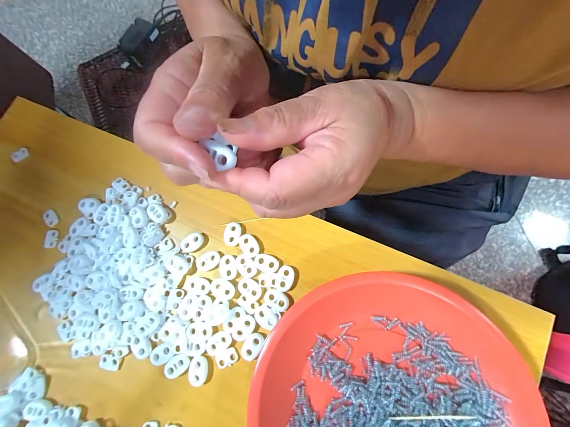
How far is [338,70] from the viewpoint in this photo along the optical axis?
162 mm

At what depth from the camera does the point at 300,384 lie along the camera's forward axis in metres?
0.207

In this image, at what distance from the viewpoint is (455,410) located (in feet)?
0.615

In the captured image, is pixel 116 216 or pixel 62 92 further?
pixel 62 92

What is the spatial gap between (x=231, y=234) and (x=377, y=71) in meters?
0.174

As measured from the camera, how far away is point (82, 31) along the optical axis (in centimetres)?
107.7

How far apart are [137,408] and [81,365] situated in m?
0.066

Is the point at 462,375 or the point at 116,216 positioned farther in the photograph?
the point at 116,216

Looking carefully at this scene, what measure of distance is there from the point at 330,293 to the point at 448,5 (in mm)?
184

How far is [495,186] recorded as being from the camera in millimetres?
298

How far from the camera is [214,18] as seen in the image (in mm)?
203

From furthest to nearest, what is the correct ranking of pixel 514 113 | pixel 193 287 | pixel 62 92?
pixel 62 92, pixel 193 287, pixel 514 113

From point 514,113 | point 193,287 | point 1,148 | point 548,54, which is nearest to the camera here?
point 548,54

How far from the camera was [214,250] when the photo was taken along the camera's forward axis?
0.241 m

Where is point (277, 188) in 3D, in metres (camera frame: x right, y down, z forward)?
(-0.003, -0.012, 0.122)

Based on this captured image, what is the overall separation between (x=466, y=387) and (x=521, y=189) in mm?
232

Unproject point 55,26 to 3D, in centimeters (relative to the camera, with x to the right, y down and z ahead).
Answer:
(-100.9, -82.1, 113.3)

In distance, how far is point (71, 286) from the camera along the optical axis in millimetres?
247

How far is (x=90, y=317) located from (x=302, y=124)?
256mm

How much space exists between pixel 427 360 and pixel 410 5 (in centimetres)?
23.5

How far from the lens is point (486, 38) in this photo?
129 mm

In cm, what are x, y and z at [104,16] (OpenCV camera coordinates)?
(-76.4, -83.4, 109.0)

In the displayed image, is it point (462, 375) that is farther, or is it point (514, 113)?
point (462, 375)
